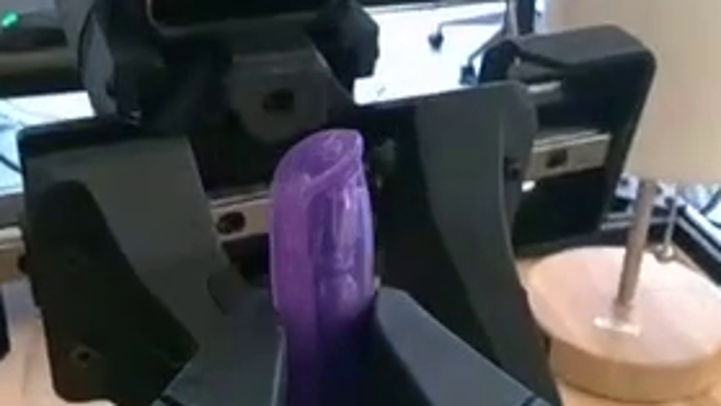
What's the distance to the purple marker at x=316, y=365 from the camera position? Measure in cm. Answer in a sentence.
The purple marker at x=316, y=365 is at a depth of 9.4cm.

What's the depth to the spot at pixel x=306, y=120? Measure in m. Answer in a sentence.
From where the picture was taken, the spot at pixel x=306, y=120 is about 0.177m away.

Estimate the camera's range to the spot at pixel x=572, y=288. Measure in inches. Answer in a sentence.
From the viewpoint of this photo, the spot at pixel x=572, y=288 is 25.1in away.

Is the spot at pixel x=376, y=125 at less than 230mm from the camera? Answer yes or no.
yes

